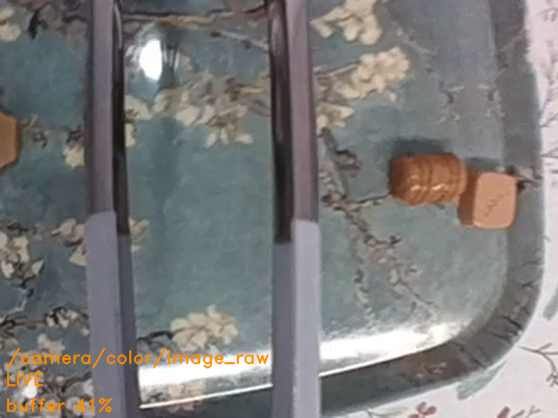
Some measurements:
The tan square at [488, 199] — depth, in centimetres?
23.3 centimetres

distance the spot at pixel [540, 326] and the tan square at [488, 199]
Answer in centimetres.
8.9 centimetres

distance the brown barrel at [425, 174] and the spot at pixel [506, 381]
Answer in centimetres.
13.3 centimetres

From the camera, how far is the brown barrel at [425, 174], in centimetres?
21.4 centimetres

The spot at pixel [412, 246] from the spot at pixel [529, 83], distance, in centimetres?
9.0 centimetres

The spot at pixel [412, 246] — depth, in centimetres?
23.5 centimetres

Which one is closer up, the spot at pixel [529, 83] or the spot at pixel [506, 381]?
The spot at pixel [529, 83]

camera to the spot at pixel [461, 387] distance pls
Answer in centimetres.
26.0 centimetres

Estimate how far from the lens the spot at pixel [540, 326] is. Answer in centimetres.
27.0 centimetres

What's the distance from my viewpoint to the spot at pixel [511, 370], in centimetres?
26.8 centimetres

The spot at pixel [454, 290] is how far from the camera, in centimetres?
24.5 centimetres

